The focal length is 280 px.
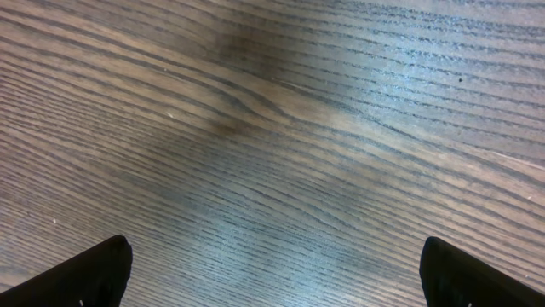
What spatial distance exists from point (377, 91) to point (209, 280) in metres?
0.141

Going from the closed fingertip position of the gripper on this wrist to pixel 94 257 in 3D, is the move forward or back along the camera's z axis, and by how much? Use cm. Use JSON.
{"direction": "back", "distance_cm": 2.0}

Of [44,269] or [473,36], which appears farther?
[44,269]

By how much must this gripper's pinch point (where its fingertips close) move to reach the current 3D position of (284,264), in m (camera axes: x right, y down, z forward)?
(0.008, 0.029, 0.061)

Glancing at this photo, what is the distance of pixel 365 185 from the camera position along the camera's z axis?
0.141 meters

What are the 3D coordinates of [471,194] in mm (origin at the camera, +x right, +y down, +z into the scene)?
(99, 20, 136)

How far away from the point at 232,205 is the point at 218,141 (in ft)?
0.116

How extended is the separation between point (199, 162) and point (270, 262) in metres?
0.069

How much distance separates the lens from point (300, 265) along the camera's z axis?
15.5 centimetres

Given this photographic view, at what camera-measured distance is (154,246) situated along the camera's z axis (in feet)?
0.535

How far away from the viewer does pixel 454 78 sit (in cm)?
12.5

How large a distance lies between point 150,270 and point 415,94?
0.177 metres

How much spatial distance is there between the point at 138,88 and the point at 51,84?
5.0 cm

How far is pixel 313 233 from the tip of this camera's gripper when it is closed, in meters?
0.060

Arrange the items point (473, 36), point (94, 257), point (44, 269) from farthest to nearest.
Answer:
1. point (44, 269)
2. point (473, 36)
3. point (94, 257)

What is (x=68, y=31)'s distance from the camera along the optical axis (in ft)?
0.456

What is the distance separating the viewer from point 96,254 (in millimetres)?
76

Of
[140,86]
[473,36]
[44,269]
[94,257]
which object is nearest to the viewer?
[94,257]

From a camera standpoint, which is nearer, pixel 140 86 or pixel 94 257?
pixel 94 257

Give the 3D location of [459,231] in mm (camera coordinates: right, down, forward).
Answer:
(96, 40, 141)

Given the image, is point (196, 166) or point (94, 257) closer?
point (94, 257)

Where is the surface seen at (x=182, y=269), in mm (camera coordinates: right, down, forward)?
(-54, 69, 165)

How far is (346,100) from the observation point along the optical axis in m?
0.132

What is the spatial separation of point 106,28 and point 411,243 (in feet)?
0.628

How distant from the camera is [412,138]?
133 mm

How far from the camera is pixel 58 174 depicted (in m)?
0.159

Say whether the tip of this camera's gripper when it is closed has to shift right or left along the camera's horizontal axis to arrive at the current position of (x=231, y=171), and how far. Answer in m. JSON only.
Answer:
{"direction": "left", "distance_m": 0.021}
